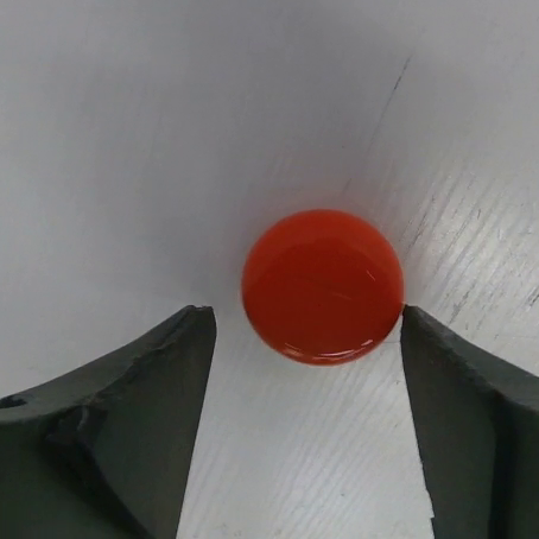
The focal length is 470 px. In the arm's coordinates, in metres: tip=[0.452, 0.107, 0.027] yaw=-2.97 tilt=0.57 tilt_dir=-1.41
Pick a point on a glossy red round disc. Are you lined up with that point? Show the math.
Glossy red round disc: at (323, 283)
Going straight down, the gripper lands at: (304, 315)
Gap right in the picture ~ 0.005 m
Gap up in the picture ~ 0.016 m
Picture right, in the arm's axes = (cos(yaw), sin(yaw)) = (cos(-2.97), sin(-2.97)) = (-0.985, -0.171)
Picture up, in the arm's axes = (-sin(yaw), cos(yaw)) = (0.171, -0.985)
Move = gap right * picture right + gap up * picture up = 0.005 * (-0.985, -0.171) + 0.016 * (0.171, -0.985) = (-0.002, -0.017) m
New position = tip + move = (0.452, 0.107) + (-0.002, -0.017) = (0.450, 0.090) m
Distance to move = sqrt((-0.002)**2 + (-0.017)**2) = 0.017 m
Lined up (within 0.02 m)? 0.017 < 0.02, so yes
